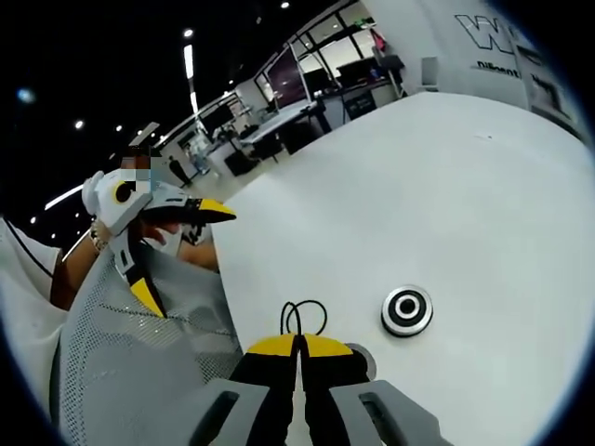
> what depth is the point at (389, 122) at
Approximately 0.454 m
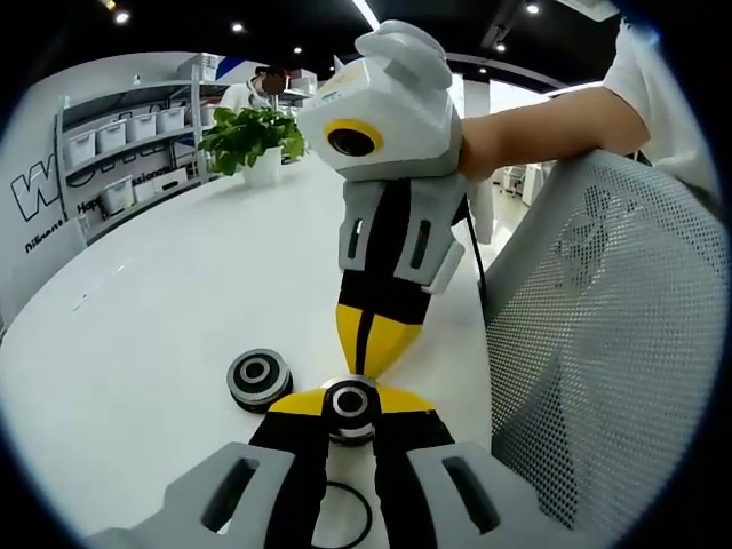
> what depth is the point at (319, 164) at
Approximately 1.101 m
